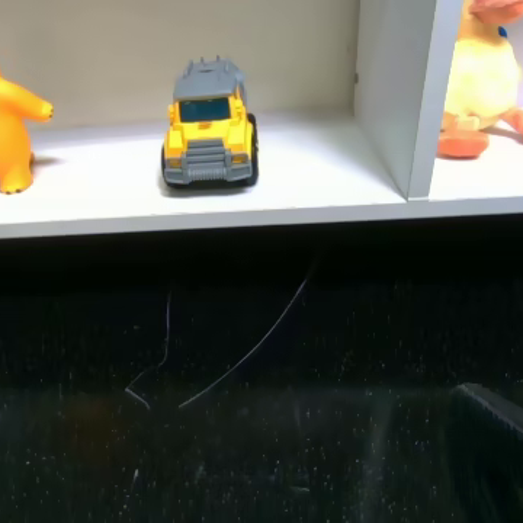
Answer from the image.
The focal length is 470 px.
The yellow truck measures 5.7 centimeters across.
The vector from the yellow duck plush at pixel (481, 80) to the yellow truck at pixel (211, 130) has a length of 20.4 centimeters.
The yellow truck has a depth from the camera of 29.6 centimeters.
